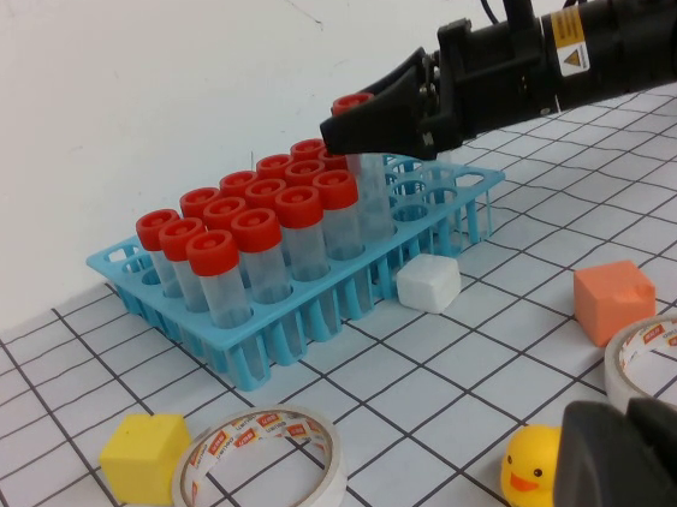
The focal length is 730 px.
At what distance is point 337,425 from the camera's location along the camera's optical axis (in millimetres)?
419

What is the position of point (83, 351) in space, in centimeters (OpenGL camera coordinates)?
(-18.6, -7.2, -53.5)

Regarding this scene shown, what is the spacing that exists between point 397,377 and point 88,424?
0.639ft

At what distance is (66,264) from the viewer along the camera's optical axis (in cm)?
59.8

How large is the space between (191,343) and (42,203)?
18.0 centimetres

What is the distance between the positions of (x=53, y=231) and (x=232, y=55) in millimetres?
212

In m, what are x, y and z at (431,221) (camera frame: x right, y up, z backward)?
(0.065, 0.022, -0.510)

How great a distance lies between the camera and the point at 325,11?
0.692 m

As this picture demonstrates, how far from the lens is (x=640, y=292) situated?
0.434 metres

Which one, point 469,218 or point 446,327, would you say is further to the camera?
point 469,218

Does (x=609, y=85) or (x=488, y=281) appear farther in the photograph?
(x=488, y=281)

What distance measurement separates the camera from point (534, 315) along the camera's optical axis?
484 millimetres

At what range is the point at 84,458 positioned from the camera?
42.8 centimetres

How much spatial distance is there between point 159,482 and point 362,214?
0.702 ft

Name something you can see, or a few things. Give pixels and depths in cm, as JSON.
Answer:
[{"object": "rack", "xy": [309, 320], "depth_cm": 48.7}]

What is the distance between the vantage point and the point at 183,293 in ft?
1.504

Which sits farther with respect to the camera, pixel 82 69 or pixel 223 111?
pixel 223 111

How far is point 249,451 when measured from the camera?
0.412 meters
